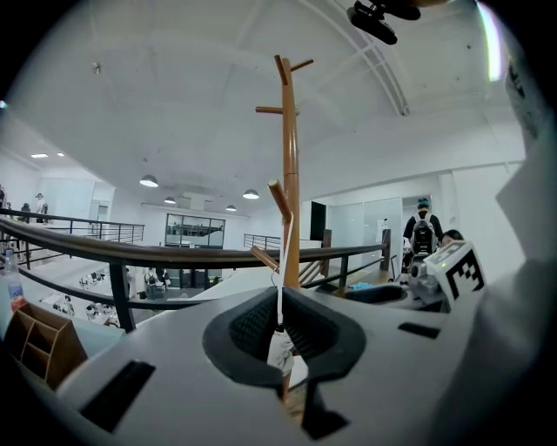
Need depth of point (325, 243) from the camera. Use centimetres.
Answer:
315
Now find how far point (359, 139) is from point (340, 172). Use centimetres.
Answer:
91
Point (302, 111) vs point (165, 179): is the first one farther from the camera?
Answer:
Nope
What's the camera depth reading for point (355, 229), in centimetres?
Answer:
425
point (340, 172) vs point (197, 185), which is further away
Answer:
point (197, 185)
